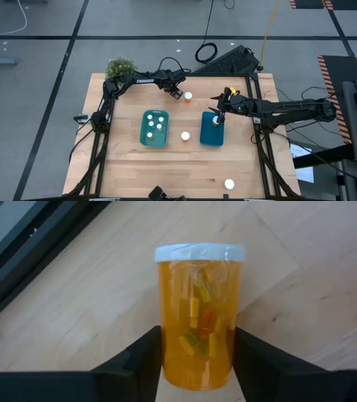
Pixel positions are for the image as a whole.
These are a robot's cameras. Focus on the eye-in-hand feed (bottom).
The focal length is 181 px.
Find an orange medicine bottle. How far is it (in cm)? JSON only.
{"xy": [198, 313], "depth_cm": 8.0}
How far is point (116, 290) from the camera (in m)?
0.122
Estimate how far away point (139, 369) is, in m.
0.062
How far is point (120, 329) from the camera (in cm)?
12.4
